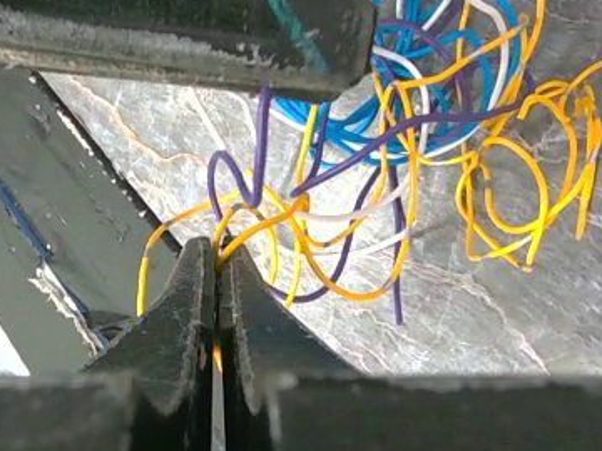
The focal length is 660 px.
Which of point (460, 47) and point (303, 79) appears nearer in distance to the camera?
point (303, 79)

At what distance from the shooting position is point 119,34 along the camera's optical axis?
78mm

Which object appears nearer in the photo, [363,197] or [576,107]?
[576,107]

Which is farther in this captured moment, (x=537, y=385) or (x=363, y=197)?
(x=363, y=197)

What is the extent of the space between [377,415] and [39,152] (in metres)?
0.300

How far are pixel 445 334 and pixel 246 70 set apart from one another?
0.146 metres

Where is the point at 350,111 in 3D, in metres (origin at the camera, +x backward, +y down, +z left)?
(-0.216, -0.038, -0.016)

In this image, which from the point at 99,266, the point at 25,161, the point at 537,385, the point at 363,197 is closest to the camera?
the point at 537,385

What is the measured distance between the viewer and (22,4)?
7.7 cm

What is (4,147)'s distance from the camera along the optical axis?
315mm

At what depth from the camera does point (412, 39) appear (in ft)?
0.641

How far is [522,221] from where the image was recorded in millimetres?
194

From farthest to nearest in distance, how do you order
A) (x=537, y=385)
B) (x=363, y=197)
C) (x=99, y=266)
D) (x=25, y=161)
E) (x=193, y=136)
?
1. (x=25, y=161)
2. (x=99, y=266)
3. (x=193, y=136)
4. (x=363, y=197)
5. (x=537, y=385)

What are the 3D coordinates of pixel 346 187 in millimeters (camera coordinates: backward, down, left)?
(-221, -13, -15)

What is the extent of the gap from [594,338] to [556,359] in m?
0.012

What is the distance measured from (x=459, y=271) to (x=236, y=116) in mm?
97

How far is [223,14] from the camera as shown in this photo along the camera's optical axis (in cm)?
8.1

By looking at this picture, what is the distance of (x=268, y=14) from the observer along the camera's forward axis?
3.21 inches

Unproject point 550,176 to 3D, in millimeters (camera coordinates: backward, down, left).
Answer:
(-189, -14, -69)

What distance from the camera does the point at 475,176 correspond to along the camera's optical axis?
199 millimetres

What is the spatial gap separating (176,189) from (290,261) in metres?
0.059

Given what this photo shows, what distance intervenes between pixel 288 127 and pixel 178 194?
59 millimetres

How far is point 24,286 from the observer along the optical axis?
314 millimetres
